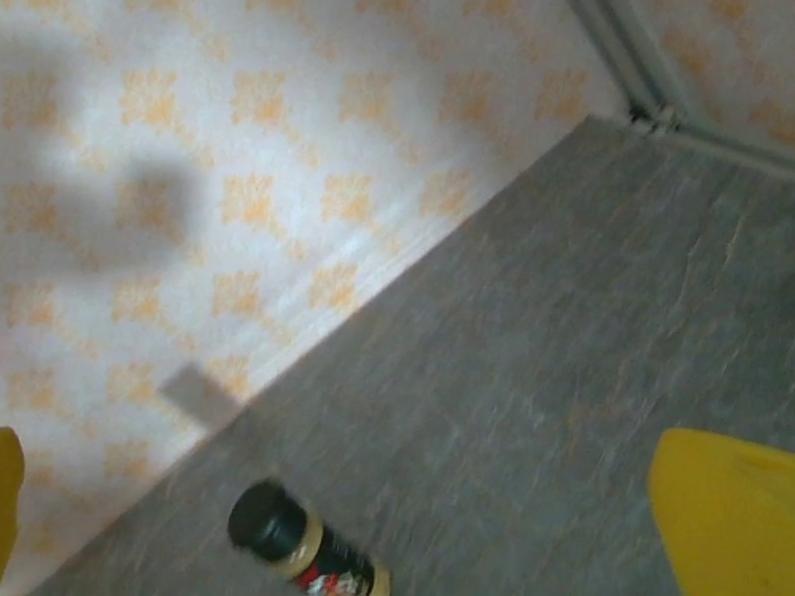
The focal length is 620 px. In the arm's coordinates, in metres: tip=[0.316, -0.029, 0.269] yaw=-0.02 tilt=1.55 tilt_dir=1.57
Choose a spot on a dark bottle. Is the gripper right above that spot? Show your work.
Dark bottle: pixel (299, 549)
Where the gripper would land: below the picture
Offset right in the picture ≈ -0.169 m
Offset up in the picture ≈ 0.151 m
Picture right, in the arm's axes = (cos(yaw), sin(yaw)) = (cos(-0.02), sin(-0.02)) = (1.000, -0.020)
Picture up, in the arm's axes = (-sin(yaw), cos(yaw)) = (0.020, 1.000)
Move = offset right × picture right + offset up × picture up = -0.169 × (1.000, -0.020) + 0.151 × (0.020, 1.000) = (-0.166, 0.154) m
New position = tip + move = (0.316, -0.029) + (-0.166, 0.154) = (0.150, 0.125) m
Distance to move = √((-0.166)² + 0.154²) = 0.226 m
Lined up (within 0.02 m)? 0.226 ≥ 0.02, so no
